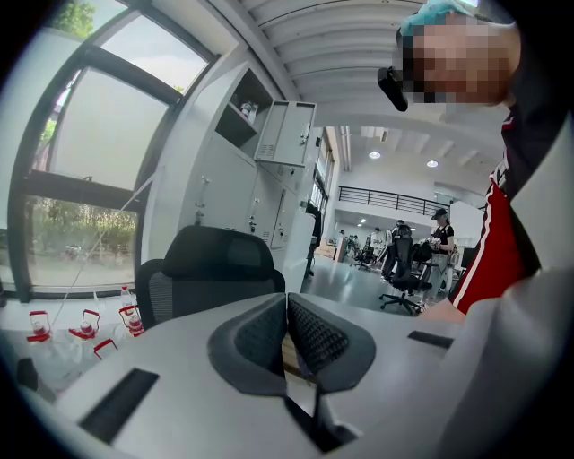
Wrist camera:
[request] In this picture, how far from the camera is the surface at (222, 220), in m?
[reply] It's about 0.545 m away.
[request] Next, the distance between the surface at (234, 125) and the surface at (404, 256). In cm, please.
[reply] The distance is about 233.0 cm.
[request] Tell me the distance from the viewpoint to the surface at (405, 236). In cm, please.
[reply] 155.3 cm from the camera.
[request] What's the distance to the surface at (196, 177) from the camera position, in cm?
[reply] Close to 40.7 cm.
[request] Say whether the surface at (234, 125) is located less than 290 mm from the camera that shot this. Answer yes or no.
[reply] No
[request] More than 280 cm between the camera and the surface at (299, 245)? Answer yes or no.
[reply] No
